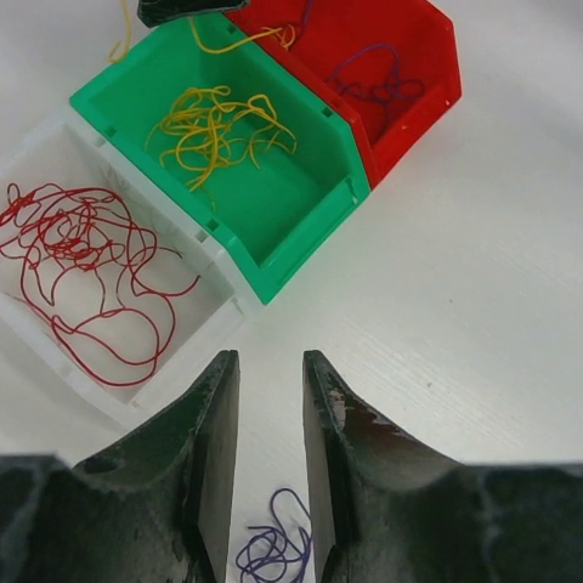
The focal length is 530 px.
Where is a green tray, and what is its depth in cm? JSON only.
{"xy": [284, 203], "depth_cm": 41.4}
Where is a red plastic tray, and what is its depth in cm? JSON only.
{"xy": [395, 30], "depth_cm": 41.3}
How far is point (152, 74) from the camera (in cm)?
36.2
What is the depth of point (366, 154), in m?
0.376
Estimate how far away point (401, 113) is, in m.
0.440
